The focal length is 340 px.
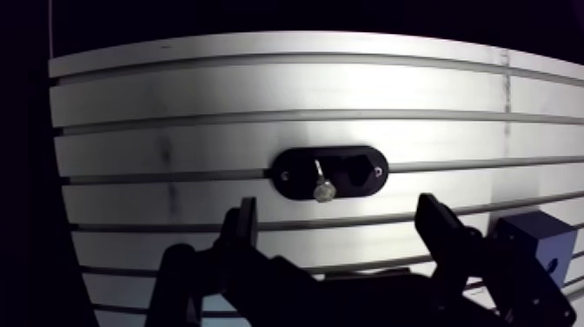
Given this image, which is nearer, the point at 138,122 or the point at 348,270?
the point at 138,122

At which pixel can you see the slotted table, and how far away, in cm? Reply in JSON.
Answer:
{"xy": [174, 113], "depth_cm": 27.7}

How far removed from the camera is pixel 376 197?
0.301 m

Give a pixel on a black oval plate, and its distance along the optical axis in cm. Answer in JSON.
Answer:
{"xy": [291, 165], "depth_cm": 28.1}

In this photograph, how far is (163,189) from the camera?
11.46 inches

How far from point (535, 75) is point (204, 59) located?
1.179 ft

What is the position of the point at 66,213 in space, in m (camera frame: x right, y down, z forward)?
(-0.220, 0.048, 0.291)

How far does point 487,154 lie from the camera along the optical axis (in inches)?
11.75

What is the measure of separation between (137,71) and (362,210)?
243 mm

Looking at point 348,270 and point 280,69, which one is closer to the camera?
point 280,69

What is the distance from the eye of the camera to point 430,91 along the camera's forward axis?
283 mm

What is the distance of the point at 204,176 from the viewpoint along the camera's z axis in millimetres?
296

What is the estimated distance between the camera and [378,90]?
0.281 meters

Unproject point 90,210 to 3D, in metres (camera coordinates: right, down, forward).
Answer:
(-0.188, 0.044, 0.292)

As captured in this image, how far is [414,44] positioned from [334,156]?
12.9 cm

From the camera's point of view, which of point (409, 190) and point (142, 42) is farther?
point (409, 190)

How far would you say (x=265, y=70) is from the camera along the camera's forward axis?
0.899ft

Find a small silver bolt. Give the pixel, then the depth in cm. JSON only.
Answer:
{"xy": [323, 184], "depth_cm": 24.4}

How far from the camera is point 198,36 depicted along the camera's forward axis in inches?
10.44

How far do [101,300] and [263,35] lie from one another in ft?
1.064
